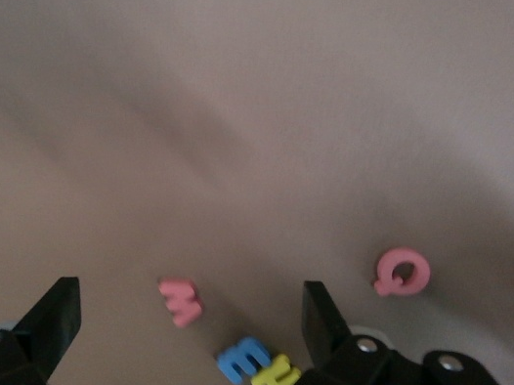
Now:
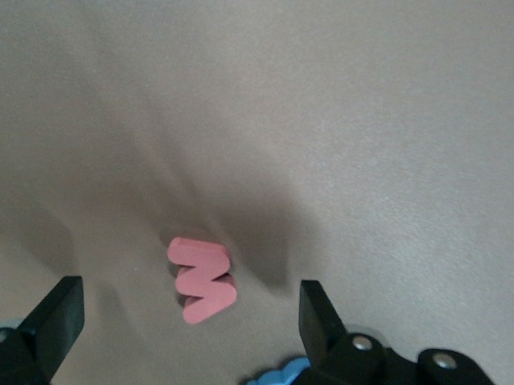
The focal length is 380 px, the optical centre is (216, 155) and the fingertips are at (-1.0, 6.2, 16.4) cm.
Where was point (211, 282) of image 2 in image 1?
[184, 303]
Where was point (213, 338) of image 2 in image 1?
[192, 333]
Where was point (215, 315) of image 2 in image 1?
[190, 320]
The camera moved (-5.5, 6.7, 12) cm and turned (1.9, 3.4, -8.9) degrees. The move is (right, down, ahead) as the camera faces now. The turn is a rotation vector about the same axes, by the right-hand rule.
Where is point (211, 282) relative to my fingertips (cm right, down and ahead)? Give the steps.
In image 1: (184, 303)
Lens distortion: small
Corrected for the turn = (184, 303) rotated by (-1.9, -3.4, 8.9) degrees = (137, 310)
Shift in x = 137 - 211 = -74 px
Pixels from centre = 137 - 216 = -79 px
Depth = (focal length · move right - pixels from centre · move ahead) / shift = (380 · (-5.5) - (-79) · 12) / (-74) = (-2090 - (-948)) / (-74) = -1142 / (-74) = 15.4 cm
Right of the camera = (x - centre x) · depth / focal length = (211 - 216) · 15.4 / 380 = -0.2 cm
Down from the camera = (y - centre y) · depth / focal length = (282 - 155) · 15.4 / 380 = 5.1 cm
From the fingertips = (right, down, depth) - fingertips = (-0.2, 5.1, 15.4) - (-1.0, 6.2, 16.4) = (0.8, -1.1, -1.0) cm
Between the fingers? maybe
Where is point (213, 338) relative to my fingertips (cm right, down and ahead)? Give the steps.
In image 1: (192, 333)
Lens distortion: small
Corrected for the turn = (192, 333) rotated by (-1.9, -3.4, 8.9) degrees = (140, 342)
Shift in x = 140 - 213 = -73 px
Pixels from centre = 140 - 216 = -76 px
Depth = (focal length · move right - pixels from centre · move ahead) / shift = (380 · (-5.5) - (-76) · 12) / (-73) = (-2090 - (-912)) / (-73) = -1178 / (-73) = 16.1 cm
Right of the camera = (x - centre x) · depth / focal length = (213 - 216) · 16.1 / 380 = -0.1 cm
Down from the camera = (y - centre y) · depth / focal length = (338 - 155) · 16.1 / 380 = 7.8 cm
From the fingertips = (right, down, depth) - fingertips = (-0.1, 7.8, 16.1) - (-1.0, 6.2, 16.4) = (0.9, 1.6, -0.3) cm
Between the fingers? maybe
